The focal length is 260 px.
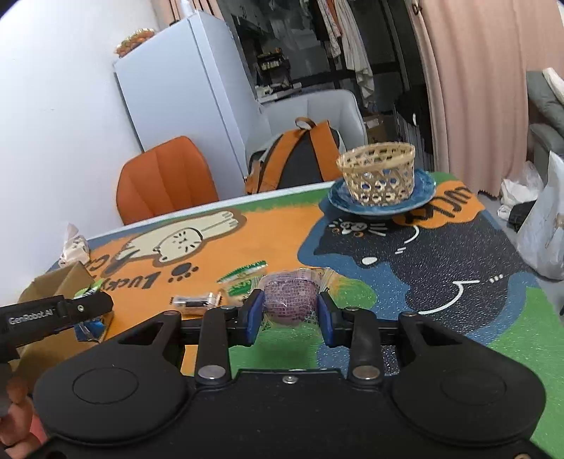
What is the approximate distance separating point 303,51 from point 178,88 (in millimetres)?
2308

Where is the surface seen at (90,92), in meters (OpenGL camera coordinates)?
(-0.906, 0.639, -0.810)

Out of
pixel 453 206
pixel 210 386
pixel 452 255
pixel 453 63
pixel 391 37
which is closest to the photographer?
pixel 210 386

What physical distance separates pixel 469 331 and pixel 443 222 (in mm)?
167

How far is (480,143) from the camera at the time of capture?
122.4 cm

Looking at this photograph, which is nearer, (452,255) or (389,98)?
(452,255)

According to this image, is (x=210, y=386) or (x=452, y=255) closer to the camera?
(x=210, y=386)

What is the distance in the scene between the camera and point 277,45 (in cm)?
255.2

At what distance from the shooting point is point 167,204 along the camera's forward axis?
1096 mm

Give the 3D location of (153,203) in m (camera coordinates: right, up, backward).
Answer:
(-0.614, 0.134, -1.071)

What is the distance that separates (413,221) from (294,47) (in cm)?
312.6

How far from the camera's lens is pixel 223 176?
3.823ft

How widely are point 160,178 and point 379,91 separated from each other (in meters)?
2.643

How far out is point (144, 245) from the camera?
0.498 metres

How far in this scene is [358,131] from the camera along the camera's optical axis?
711 mm

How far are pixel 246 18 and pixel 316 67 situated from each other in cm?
123.7

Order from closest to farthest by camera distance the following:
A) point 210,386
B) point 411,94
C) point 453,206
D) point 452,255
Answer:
point 210,386, point 452,255, point 453,206, point 411,94

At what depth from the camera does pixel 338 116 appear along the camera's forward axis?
0.760 m

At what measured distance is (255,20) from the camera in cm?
189.9

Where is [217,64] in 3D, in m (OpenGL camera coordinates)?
(-0.303, 0.703, -0.909)

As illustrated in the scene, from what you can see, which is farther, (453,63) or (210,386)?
(453,63)

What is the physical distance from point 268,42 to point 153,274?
10.363ft

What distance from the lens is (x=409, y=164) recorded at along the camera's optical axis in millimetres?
303
